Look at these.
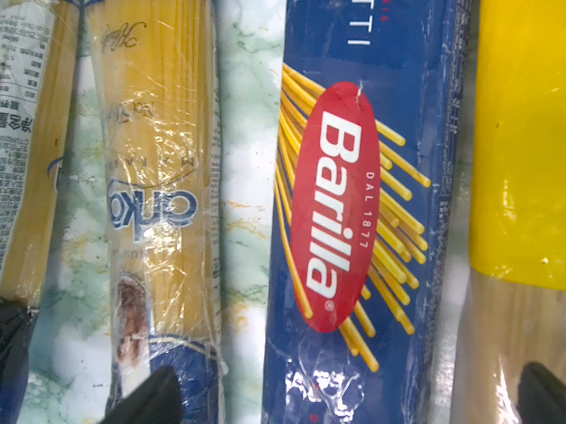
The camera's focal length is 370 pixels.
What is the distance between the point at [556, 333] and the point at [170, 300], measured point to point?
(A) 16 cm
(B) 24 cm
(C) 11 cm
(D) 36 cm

A

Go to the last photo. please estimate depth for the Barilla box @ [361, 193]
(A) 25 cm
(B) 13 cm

B

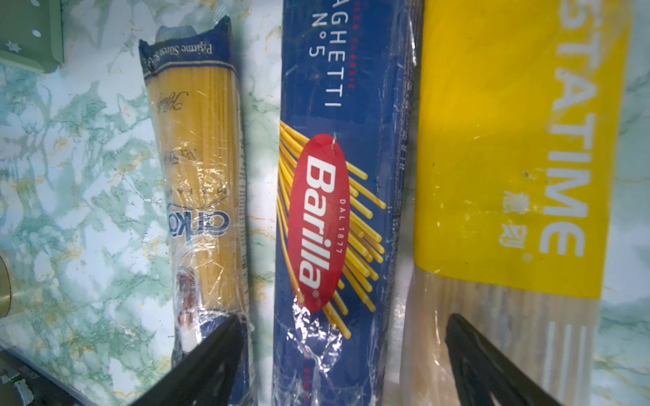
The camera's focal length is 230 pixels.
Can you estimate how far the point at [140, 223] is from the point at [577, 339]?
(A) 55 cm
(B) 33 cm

B

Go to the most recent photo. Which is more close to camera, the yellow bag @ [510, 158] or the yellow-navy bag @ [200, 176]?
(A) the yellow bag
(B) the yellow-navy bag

A

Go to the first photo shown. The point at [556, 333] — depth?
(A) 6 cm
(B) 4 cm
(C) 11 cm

C

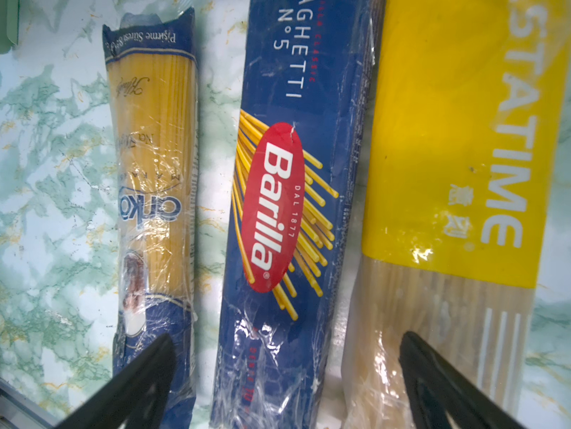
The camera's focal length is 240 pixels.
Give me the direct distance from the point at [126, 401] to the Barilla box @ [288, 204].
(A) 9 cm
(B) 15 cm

A

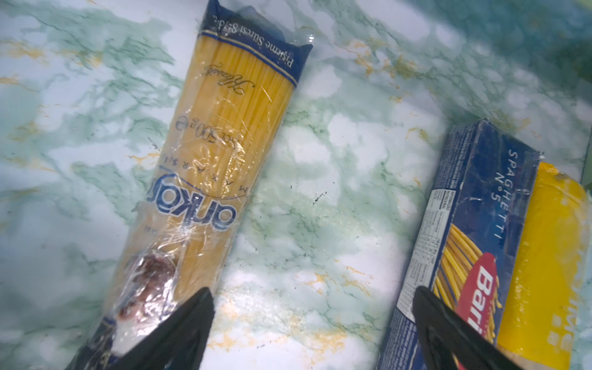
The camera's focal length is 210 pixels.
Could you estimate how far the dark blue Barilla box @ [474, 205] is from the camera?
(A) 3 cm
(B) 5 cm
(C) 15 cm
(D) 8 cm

C

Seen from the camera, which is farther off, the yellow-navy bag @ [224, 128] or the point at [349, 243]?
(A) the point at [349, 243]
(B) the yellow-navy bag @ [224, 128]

A

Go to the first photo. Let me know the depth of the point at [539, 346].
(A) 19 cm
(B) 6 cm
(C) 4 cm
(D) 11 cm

D

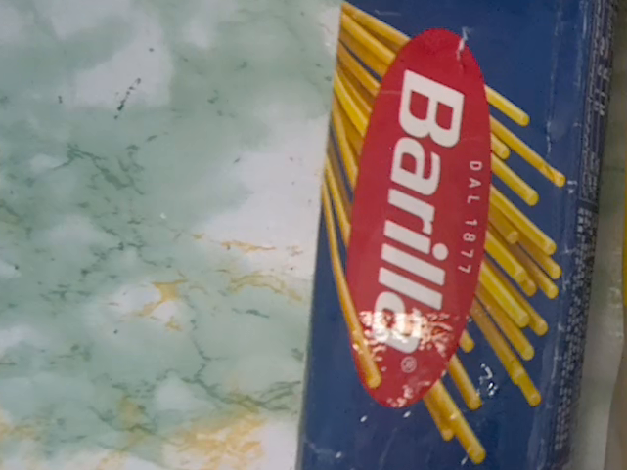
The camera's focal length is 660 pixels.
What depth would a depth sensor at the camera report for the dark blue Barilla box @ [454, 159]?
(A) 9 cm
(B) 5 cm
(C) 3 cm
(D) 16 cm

D

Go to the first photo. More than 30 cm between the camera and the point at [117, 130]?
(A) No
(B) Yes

A

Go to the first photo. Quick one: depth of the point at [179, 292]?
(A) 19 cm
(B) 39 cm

A

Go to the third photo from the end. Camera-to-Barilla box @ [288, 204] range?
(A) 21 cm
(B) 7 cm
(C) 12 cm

C

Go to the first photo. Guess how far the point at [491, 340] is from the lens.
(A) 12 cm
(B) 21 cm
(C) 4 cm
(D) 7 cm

A

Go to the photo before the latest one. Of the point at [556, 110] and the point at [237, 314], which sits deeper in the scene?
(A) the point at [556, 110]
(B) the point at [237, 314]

A

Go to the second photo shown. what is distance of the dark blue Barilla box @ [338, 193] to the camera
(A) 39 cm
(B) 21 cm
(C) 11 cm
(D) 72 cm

C

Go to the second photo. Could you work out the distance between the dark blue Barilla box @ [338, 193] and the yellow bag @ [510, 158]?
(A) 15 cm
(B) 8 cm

B

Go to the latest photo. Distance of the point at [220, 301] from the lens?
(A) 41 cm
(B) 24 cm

B

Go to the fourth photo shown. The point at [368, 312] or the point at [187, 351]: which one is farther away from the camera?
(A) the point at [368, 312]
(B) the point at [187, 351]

A

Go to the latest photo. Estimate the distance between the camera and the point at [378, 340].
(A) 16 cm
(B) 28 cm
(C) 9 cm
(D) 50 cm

A

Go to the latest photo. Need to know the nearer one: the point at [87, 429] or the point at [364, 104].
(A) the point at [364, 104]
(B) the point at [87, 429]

A

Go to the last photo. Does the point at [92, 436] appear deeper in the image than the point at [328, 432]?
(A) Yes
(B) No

A

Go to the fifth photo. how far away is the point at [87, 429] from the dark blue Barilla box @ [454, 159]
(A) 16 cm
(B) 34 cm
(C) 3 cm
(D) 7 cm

A

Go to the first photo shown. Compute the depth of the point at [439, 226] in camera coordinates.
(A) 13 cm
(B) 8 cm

A

